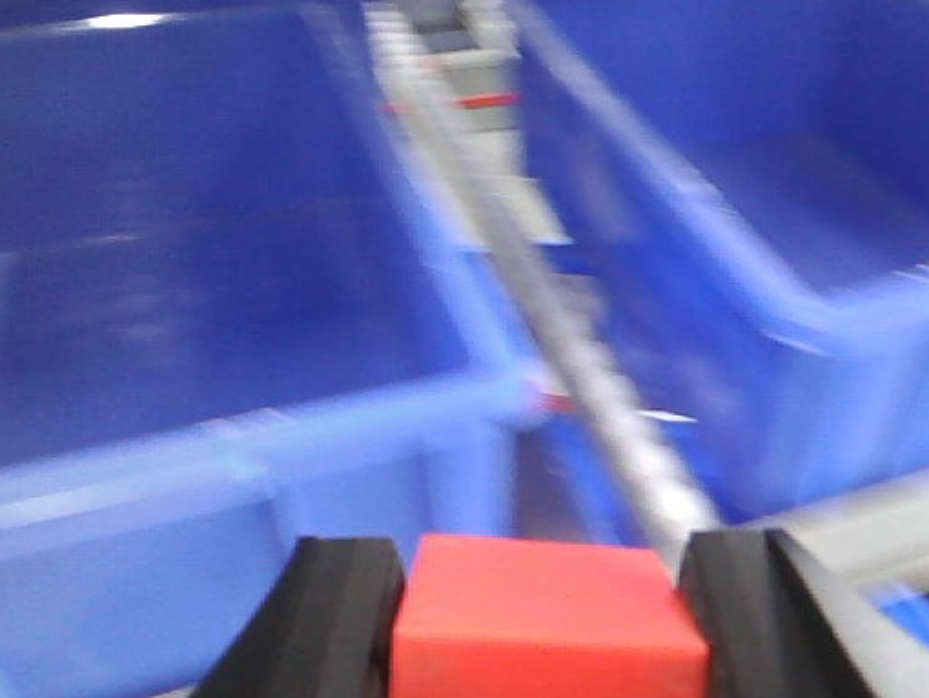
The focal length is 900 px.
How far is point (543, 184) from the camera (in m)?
0.78
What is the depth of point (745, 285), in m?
0.47
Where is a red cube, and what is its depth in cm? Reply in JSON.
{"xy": [551, 660], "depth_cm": 9.6}
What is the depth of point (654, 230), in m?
0.58
